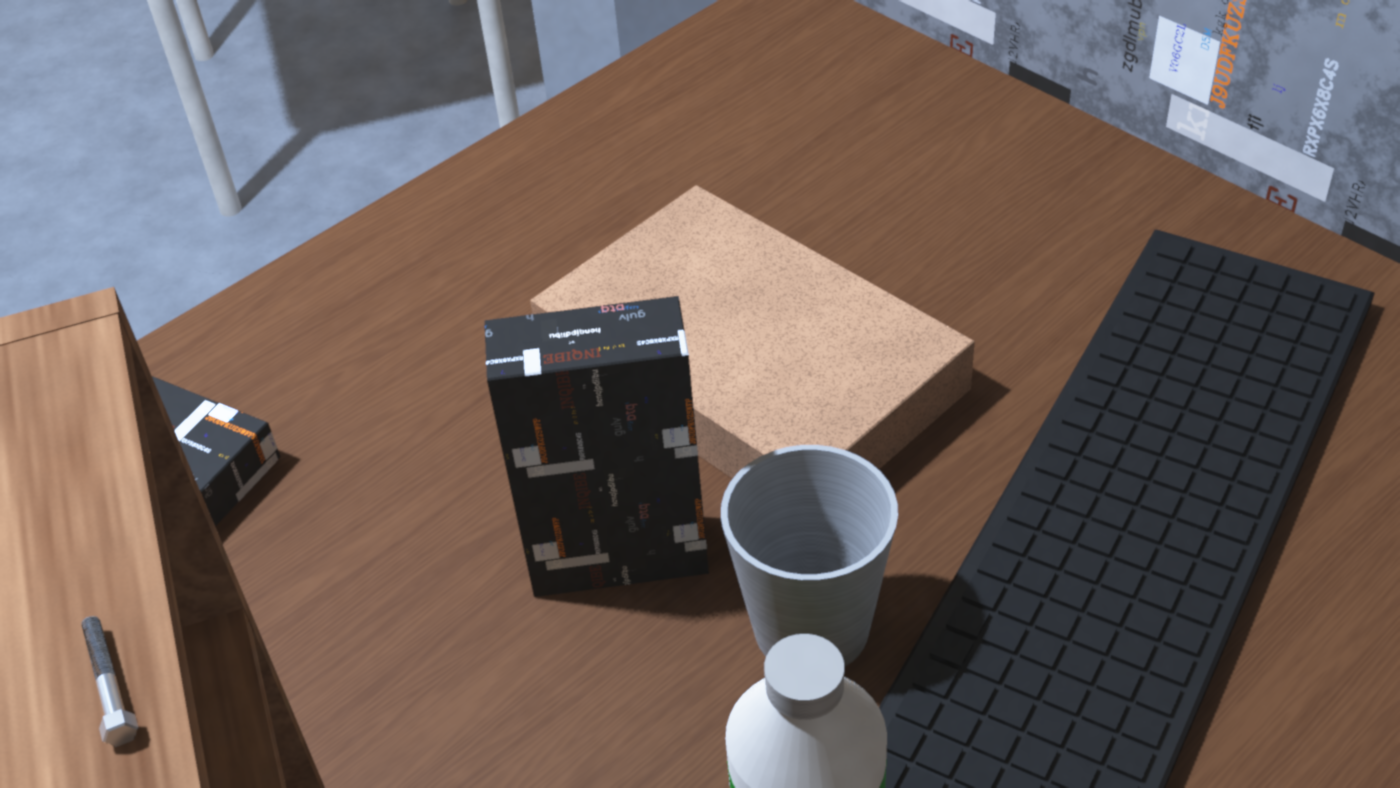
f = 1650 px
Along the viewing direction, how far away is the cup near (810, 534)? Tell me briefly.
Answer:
Estimated at 817 mm.
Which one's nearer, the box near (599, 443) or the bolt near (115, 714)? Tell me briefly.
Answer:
Going with the bolt.
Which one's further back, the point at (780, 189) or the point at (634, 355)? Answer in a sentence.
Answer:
The point at (780, 189) lies farther out.
